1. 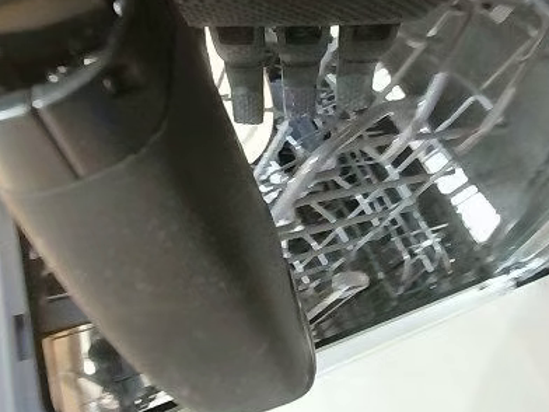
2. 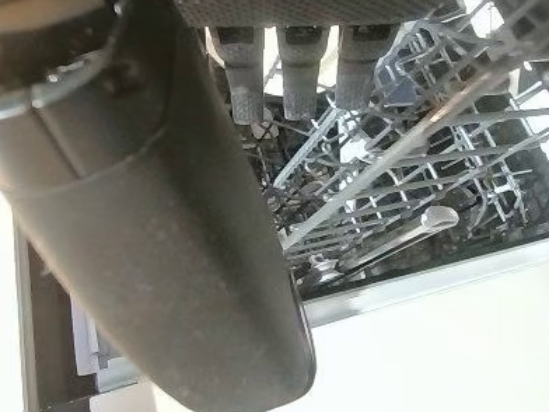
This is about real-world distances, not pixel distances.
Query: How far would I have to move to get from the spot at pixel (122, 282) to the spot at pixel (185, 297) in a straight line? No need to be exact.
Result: 0.01 meters
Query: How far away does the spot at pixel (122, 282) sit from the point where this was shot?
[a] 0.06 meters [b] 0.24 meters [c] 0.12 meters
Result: a
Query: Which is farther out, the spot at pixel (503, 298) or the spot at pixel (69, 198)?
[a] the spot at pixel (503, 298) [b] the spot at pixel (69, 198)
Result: a
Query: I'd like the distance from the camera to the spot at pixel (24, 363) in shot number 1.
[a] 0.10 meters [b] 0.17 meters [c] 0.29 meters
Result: c
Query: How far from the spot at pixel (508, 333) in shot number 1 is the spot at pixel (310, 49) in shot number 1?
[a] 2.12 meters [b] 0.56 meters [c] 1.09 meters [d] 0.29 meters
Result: b
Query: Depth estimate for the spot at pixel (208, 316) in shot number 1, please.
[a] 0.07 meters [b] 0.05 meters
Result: a
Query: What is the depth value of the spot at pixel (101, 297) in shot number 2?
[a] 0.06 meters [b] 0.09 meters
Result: a
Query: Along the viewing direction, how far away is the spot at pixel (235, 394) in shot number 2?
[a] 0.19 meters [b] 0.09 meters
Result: b
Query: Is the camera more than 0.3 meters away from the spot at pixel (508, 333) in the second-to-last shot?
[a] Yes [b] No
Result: a
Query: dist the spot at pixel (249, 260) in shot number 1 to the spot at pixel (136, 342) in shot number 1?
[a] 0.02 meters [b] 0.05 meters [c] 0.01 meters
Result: a
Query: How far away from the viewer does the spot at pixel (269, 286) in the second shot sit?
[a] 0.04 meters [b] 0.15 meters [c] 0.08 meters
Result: c
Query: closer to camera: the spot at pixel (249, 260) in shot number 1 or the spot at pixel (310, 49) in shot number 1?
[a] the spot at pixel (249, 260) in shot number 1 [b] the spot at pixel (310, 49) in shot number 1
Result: a
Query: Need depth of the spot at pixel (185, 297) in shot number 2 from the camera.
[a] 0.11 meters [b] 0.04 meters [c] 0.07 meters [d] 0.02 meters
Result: c
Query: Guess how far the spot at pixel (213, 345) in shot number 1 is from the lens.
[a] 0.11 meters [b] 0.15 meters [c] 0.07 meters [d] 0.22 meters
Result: c
